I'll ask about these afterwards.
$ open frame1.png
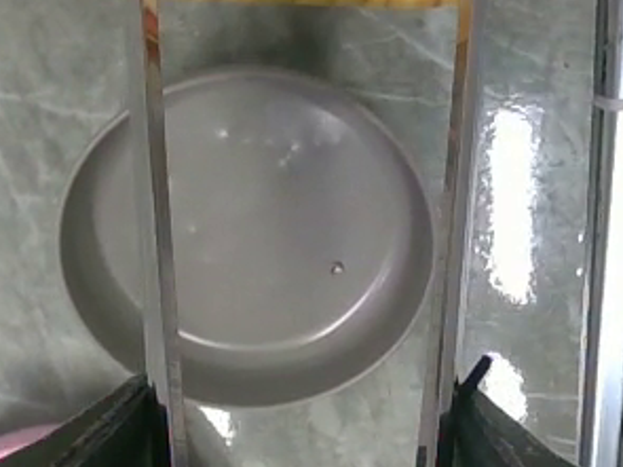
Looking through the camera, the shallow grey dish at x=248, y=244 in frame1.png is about 0.276 m away.
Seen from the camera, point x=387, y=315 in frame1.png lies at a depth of 0.269 m.
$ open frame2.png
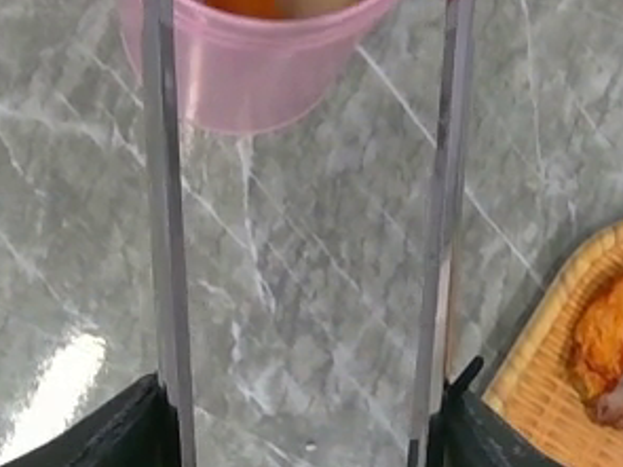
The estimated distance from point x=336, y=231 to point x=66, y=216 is 0.124 m.
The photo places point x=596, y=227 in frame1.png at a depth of 0.273 m.
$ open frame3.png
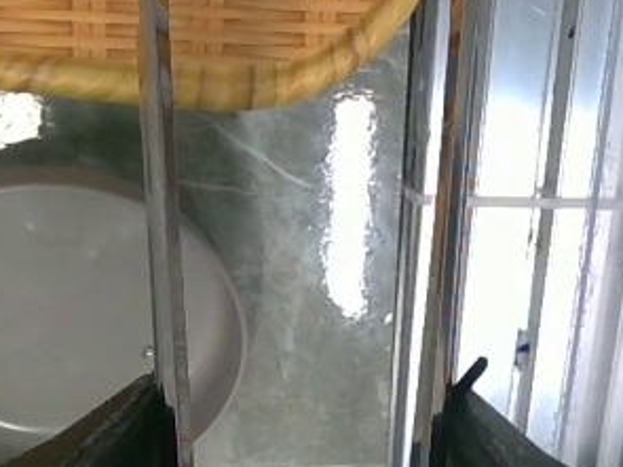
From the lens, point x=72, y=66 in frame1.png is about 0.267 m away.
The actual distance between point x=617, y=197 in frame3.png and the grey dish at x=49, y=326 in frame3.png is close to 0.196 m.
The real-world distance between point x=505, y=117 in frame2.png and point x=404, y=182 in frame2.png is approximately 0.062 m.
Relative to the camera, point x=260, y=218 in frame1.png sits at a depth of 0.273 m.
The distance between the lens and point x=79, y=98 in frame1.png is 0.269 m.
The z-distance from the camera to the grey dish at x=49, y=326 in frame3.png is 0.266 m.
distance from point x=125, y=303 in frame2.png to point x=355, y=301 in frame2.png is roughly 0.107 m
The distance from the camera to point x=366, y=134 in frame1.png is 0.266 m.
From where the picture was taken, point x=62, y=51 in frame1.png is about 0.266 m away.
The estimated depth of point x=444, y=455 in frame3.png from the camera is 0.135 m.
